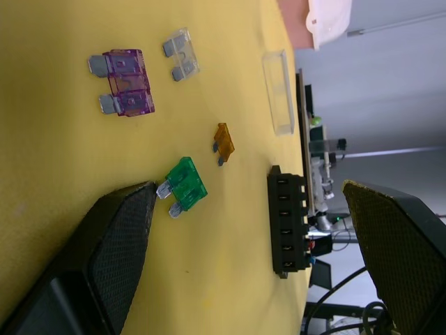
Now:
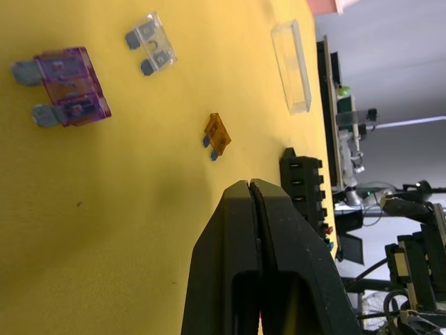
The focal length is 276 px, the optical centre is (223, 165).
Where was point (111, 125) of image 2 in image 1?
[150, 120]
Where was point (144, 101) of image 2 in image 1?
[173, 104]
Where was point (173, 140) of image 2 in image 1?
[192, 141]
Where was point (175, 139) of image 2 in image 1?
[194, 141]
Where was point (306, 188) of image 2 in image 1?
[291, 203]
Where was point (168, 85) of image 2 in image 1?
[190, 93]
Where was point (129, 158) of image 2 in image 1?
[162, 151]
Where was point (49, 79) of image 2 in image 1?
[113, 74]
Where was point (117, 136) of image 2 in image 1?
[154, 130]
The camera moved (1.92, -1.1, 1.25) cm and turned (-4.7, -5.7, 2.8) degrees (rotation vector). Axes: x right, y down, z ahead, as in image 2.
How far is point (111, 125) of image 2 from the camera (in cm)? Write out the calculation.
Match in image 1: (150, 120)
Lens distortion: small
Without the rotation = (150, 120) rotated by (4.7, 5.7, -2.8) degrees = (175, 101)
Parallax in x = 175 - 111 = 64 px
Pixels from centre = 175 - 223 = -48 px
Depth = (focal length * move right - pixels from centre * move ahead) / parallax = (276 * 1.92 - (-48) * 1.25) / 64 = (529.92 - (-60)) / 64 = 589.92 / 64 = 9.2 cm
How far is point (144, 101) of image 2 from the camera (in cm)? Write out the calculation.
Match in image 1: (173, 104)
Lens distortion: small
Without the rotation = (173, 104) rotated by (4.7, 5.7, -2.8) degrees = (197, 83)
Parallax in x = 197 - 144 = 53 px
Pixels from centre = 197 - 223 = -26 px
Depth = (focal length * move right - pixels from centre * move ahead) / parallax = (276 * 1.92 - (-26) * 1.25) / 53 = (529.92 - (-32.5)) / 53 = 562.42 / 53 = 10.6 cm
